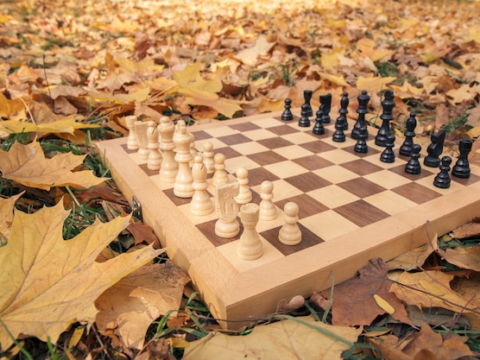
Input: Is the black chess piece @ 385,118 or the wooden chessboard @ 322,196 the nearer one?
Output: wooden chessboard
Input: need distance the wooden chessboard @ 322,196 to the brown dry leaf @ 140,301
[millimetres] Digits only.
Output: 226
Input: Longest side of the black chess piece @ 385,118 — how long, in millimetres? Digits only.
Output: 69
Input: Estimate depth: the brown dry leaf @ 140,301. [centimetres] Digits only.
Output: 55.8
